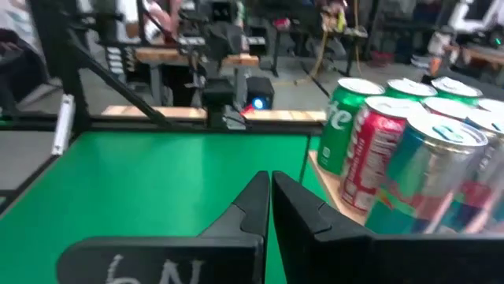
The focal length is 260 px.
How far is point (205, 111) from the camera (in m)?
0.743
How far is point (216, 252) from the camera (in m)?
0.034
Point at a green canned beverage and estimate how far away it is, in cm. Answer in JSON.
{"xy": [403, 89], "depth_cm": 30.6}
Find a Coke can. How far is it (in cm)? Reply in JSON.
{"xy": [443, 106], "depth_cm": 25.9}
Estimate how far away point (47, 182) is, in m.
0.511
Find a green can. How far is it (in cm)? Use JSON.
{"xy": [356, 89], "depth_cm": 30.0}
